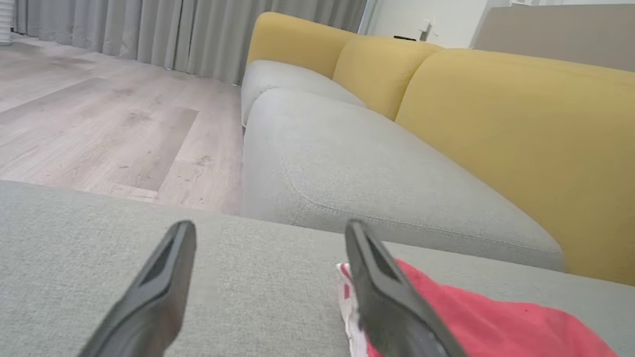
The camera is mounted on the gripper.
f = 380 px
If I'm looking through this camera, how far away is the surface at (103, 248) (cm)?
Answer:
27.6 cm
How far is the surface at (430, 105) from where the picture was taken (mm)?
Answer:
1469 mm
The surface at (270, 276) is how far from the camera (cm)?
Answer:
30.3 cm
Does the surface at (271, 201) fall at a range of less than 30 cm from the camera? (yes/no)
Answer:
no
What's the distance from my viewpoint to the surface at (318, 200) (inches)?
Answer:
24.4 in
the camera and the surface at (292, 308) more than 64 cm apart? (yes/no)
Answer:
no
